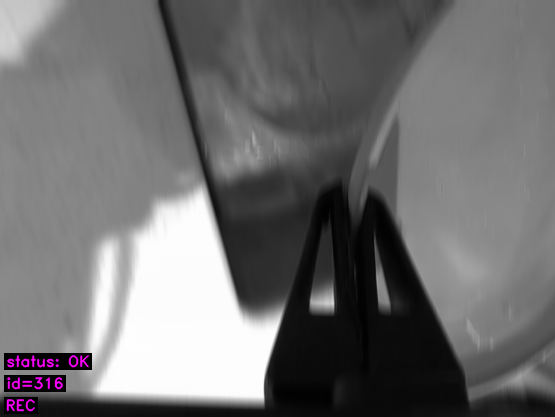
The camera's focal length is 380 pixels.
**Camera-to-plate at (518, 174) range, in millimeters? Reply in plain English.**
The z-distance from the camera to the plate at (518, 174) is 151mm.

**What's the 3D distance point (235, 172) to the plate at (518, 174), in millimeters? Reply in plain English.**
Point (235, 172) and the plate at (518, 174) sit about 166mm from each other.

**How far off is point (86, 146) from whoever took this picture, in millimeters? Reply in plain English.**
Looking through the camera, point (86, 146) is about 219mm away.

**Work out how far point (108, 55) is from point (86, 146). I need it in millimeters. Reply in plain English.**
The real-world distance between point (108, 55) and point (86, 146) is approximately 52mm.

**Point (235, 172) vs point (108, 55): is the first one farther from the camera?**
yes

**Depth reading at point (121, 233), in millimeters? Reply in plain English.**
Point (121, 233) lies at roughly 232mm from the camera.

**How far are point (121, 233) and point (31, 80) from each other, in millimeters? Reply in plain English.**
The segment joining point (121, 233) and point (31, 80) has a length of 92mm.

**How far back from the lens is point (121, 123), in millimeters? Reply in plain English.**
The range from the camera to point (121, 123) is 222mm.

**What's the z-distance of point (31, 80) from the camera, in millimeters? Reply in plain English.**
The range from the camera to point (31, 80) is 206mm.

